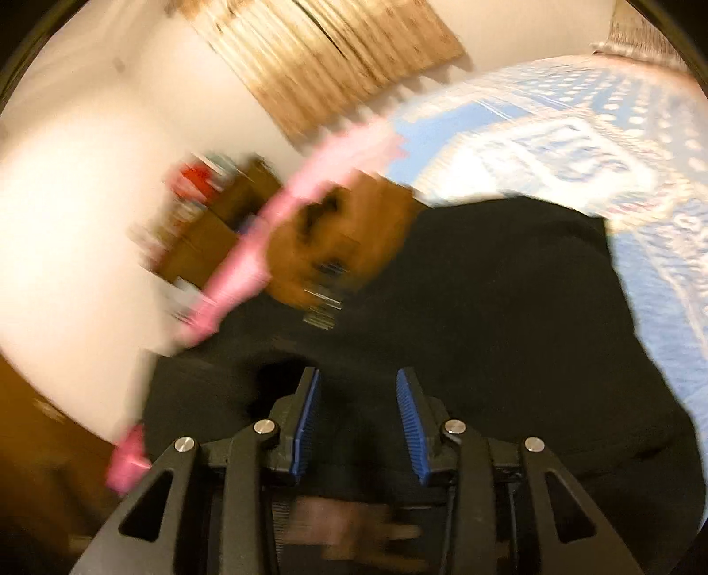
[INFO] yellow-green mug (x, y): not in view
